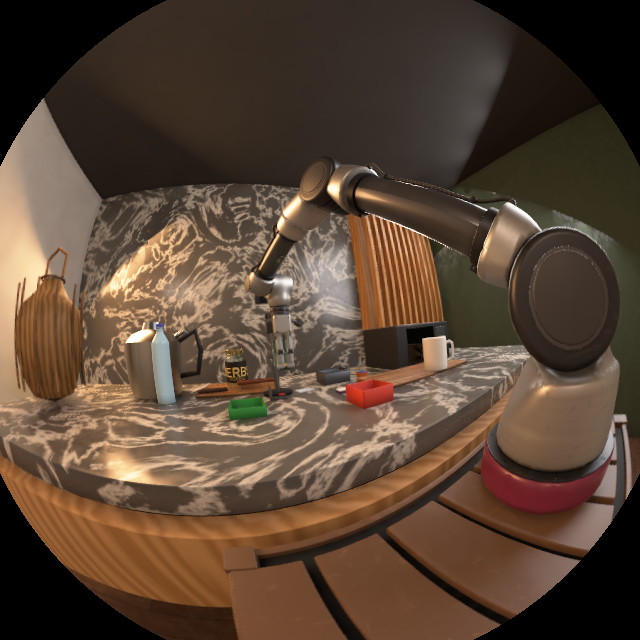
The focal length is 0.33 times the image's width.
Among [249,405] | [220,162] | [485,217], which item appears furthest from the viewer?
[220,162]

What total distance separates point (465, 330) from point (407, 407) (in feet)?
6.22

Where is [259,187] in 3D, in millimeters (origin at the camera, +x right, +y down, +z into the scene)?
(-570, -1249, 1695)

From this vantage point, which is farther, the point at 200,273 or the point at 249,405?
the point at 200,273

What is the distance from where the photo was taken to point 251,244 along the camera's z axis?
162.0 cm

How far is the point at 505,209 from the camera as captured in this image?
0.13 m

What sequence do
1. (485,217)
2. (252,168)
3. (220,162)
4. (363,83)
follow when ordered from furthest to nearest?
(252,168) > (220,162) > (363,83) > (485,217)

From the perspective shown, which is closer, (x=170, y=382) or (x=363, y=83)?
(x=170, y=382)

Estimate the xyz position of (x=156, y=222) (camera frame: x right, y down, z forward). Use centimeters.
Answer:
(-140.5, -83.8, 132.5)

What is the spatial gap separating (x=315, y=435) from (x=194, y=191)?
210.2cm

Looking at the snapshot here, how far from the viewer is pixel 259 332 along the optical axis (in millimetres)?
1572

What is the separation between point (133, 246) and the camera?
4.057 feet

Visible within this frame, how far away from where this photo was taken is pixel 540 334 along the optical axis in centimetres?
10.7

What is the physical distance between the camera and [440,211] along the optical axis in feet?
0.65

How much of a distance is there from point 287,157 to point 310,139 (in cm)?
26.6

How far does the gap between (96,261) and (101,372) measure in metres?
0.95

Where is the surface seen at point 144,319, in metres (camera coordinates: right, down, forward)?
(-1.338, -0.004, 1.248)

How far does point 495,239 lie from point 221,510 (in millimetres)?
460

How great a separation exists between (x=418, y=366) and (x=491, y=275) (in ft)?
2.78

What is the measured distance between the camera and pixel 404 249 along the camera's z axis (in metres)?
1.93

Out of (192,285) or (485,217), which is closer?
(485,217)

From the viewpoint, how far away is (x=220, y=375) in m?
1.43

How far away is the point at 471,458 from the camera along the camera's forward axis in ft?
0.65
